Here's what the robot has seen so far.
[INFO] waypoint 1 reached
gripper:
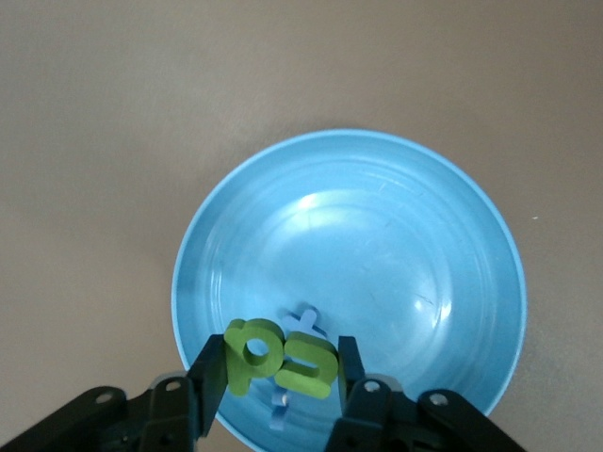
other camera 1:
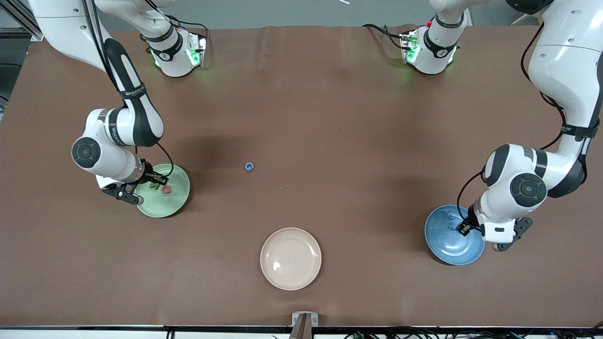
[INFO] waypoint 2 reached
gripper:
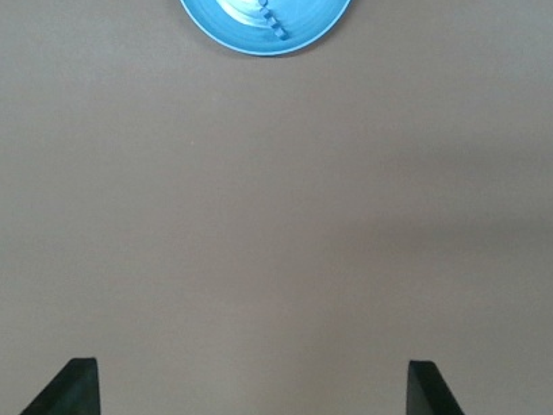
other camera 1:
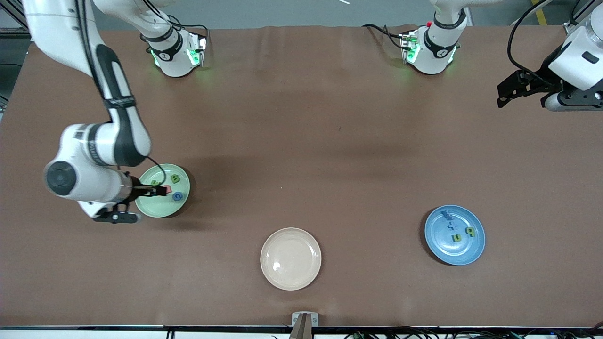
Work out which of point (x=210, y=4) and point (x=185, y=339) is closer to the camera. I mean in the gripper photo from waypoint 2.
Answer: That would be point (x=210, y=4).
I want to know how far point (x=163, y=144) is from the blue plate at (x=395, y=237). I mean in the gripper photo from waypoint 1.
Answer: roughly 15.8 cm
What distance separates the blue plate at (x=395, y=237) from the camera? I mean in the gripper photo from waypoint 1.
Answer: 22.2 cm, roughly.
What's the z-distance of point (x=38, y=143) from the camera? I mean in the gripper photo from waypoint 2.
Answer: Close to 61.6 cm.
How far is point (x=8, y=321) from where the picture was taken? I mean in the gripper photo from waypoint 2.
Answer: It's about 67.0 cm away.
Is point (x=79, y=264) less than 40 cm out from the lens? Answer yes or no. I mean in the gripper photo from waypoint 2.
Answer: No
